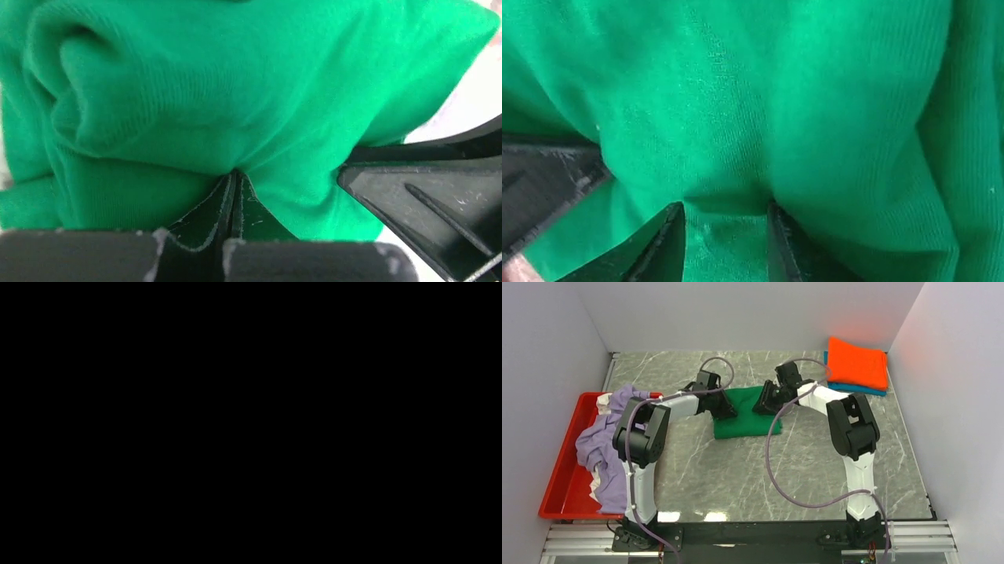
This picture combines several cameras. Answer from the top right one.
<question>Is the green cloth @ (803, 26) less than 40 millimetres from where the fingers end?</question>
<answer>no</answer>
